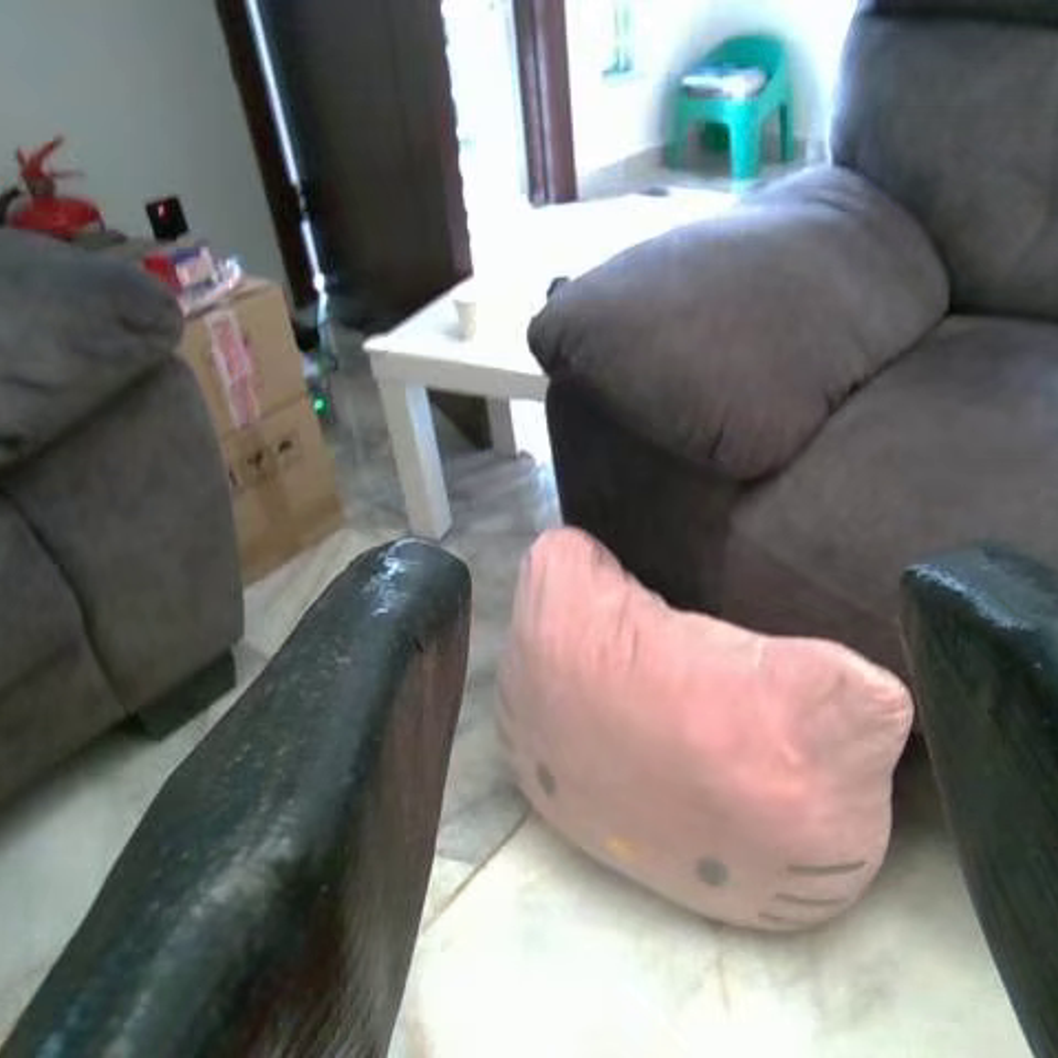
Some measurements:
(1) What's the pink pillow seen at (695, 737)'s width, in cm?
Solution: approximately 39.7 cm
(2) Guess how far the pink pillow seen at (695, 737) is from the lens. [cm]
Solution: approximately 76.0 cm
